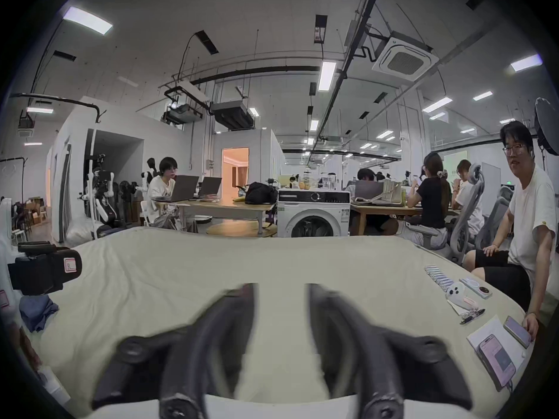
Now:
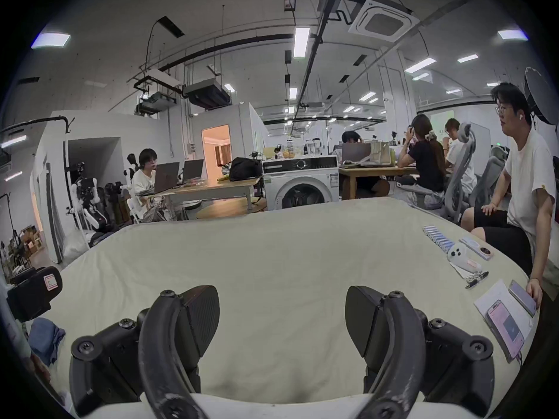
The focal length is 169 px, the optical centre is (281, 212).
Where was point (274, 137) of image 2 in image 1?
[290, 166]
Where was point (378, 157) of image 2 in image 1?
[390, 196]
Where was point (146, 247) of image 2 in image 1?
[155, 251]
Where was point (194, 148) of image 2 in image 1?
[212, 165]
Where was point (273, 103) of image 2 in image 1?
[294, 132]
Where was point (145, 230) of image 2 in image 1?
[157, 234]
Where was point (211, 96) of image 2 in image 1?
[236, 118]
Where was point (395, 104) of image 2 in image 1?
[411, 143]
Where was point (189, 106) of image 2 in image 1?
[214, 123]
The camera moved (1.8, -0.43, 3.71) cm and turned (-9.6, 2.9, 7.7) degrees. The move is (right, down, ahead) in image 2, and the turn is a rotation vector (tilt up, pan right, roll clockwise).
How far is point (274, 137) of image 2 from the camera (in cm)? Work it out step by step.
Match in image 1: (290, 166)
Lens distortion: small
Corrected for the turn = (290, 166) rotated by (9.6, -2.9, -7.7) degrees = (273, 134)
Parallax in y = 134 - 137 = -3 px, too small to triangulate
Estimated depth ≈ 745.0 cm
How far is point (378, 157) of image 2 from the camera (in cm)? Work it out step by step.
Match in image 1: (390, 196)
Lens distortion: too large to triangulate
Estimated depth ≈ 121.2 cm
